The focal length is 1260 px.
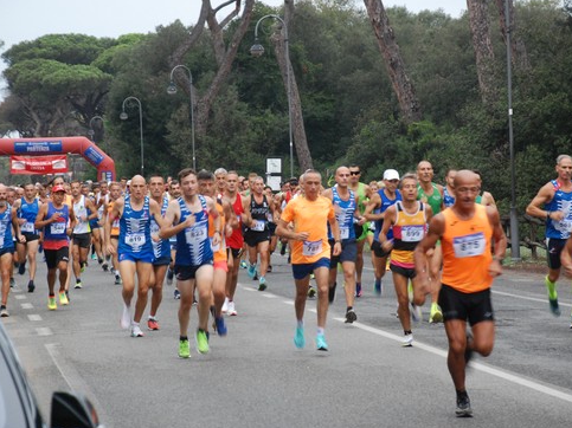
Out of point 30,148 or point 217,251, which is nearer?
point 217,251

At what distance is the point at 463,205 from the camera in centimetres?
901

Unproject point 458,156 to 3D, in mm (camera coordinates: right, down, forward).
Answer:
(4577, -1520, 33198)

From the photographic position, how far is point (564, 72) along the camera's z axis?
30.5 m

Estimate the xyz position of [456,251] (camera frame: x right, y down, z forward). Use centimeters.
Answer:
(122, 27, 897)

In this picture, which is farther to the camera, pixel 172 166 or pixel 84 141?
pixel 172 166

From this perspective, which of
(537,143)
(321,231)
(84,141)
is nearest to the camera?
(321,231)

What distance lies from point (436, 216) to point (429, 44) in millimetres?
65662

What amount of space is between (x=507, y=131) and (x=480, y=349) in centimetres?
2307

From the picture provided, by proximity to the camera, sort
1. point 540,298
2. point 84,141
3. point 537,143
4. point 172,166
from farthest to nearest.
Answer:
point 172,166 → point 84,141 → point 537,143 → point 540,298

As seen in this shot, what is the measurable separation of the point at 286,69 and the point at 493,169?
64.7 feet

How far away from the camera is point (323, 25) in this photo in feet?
260

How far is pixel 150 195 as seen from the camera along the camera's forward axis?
1534cm

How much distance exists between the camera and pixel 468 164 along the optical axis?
3193 centimetres

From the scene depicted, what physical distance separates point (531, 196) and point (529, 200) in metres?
0.11

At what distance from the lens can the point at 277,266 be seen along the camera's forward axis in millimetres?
28526

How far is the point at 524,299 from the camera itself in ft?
59.6

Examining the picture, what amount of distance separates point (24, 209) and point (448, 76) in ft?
155

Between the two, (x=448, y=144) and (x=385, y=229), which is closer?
(x=385, y=229)

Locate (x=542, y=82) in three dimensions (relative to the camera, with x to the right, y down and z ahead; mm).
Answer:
(6265, -3219, 30547)

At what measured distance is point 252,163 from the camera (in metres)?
66.6

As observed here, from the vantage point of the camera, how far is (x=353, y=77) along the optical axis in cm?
7398

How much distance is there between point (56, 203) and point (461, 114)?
1813 cm
